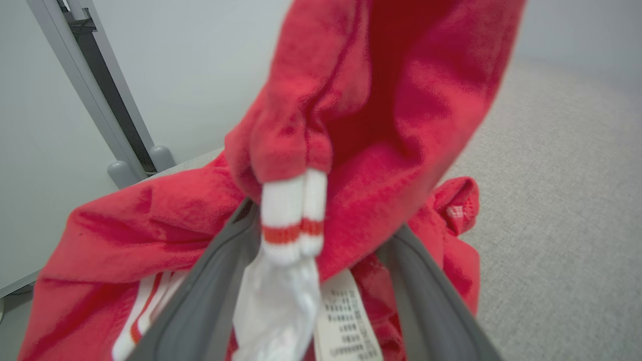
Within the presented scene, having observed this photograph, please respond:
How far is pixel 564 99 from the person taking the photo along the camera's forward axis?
370 millimetres

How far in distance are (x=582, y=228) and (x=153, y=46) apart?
626 mm

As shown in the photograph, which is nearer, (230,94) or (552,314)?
(552,314)

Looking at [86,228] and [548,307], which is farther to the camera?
[548,307]

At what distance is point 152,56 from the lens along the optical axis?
434 millimetres

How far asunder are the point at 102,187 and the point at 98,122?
13.7 cm

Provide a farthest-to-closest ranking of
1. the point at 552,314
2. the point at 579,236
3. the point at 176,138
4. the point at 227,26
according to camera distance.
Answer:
the point at 176,138 > the point at 227,26 > the point at 579,236 > the point at 552,314

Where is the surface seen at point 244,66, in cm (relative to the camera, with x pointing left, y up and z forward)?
(16.6, 25.6, 55.0)

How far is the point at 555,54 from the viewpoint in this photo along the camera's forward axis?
654 mm

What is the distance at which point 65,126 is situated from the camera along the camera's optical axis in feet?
1.31

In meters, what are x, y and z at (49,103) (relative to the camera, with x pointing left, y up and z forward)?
(0.434, 0.125, 0.372)

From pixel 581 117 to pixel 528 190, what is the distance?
23.8 centimetres

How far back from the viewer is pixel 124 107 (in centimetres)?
44.8

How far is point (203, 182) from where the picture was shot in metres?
0.10

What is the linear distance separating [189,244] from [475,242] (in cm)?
18.2

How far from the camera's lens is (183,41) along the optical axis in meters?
0.45

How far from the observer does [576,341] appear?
124 mm

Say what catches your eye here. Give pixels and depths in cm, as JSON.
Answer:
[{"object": "seat", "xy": [551, 200], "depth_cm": 20.3}]
